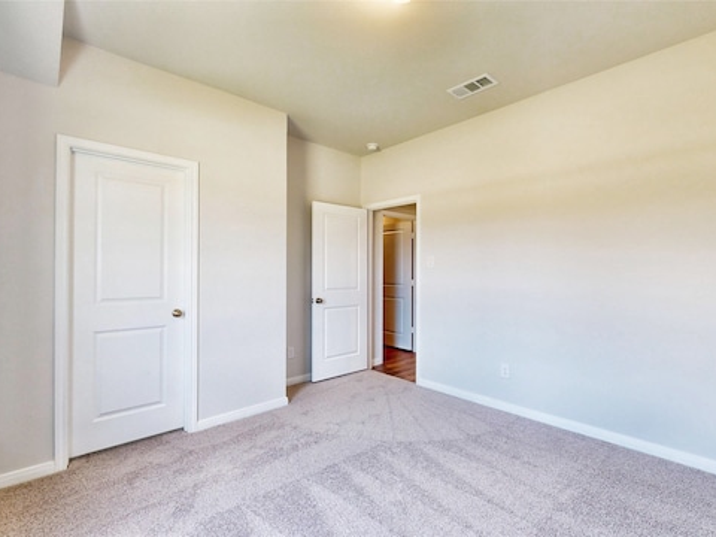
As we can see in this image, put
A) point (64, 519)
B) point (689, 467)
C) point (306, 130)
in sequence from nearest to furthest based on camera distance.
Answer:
point (64, 519) → point (689, 467) → point (306, 130)

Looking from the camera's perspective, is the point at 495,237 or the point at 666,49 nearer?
the point at 666,49

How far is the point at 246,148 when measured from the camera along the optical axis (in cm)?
306

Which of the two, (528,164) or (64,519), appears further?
(528,164)

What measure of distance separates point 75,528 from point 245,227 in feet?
6.81

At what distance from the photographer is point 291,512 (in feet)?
6.03

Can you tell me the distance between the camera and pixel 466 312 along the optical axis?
11.4 feet

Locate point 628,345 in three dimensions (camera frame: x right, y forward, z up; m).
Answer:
(1.87, 2.50, -0.53)

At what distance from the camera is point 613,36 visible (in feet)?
7.26

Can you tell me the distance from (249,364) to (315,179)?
83.1 inches

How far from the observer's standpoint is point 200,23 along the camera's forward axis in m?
2.13

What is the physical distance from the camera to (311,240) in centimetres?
400

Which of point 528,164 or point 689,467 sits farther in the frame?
point 528,164

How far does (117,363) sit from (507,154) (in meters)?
3.42

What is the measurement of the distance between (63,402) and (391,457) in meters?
2.05

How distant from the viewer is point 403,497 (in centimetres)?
195

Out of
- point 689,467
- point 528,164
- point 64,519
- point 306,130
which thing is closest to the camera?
point 64,519

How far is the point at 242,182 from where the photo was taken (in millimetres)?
3032

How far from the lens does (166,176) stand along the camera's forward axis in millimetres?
2706

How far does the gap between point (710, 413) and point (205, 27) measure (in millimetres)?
3808

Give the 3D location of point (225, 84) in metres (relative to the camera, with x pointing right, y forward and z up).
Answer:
(-1.01, 2.81, 1.41)

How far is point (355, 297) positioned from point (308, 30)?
2.73m

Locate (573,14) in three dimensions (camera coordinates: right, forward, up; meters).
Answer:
(1.20, 2.03, 1.42)
